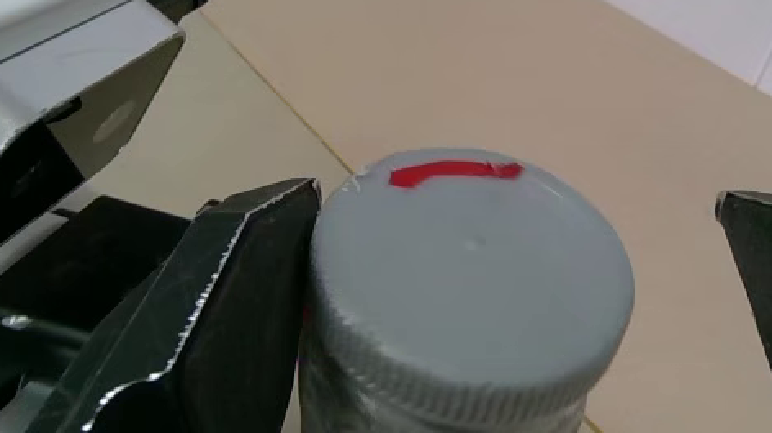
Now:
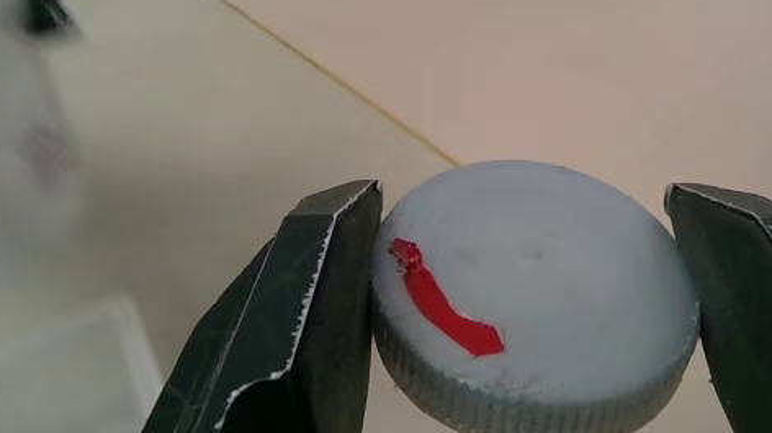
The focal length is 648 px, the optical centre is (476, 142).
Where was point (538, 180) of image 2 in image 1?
moved
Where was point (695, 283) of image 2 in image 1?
on the gripper
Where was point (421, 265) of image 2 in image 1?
moved
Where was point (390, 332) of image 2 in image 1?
on the gripper
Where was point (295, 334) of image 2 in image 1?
on the gripper
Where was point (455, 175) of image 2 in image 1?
moved
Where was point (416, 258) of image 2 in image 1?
moved
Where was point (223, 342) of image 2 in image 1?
on the gripper
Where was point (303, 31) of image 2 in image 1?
hidden
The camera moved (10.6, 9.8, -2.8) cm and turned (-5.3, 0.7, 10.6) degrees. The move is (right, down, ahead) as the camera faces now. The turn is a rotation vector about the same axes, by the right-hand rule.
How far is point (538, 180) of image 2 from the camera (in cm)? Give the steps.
Same point in image 1: it moved, so can't triangulate
Depth by eye: about 10.6 cm
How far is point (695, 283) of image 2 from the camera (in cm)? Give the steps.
Same point in image 1: it moves with the camera, so can't triangulate
Depth by eye: about 9.0 cm
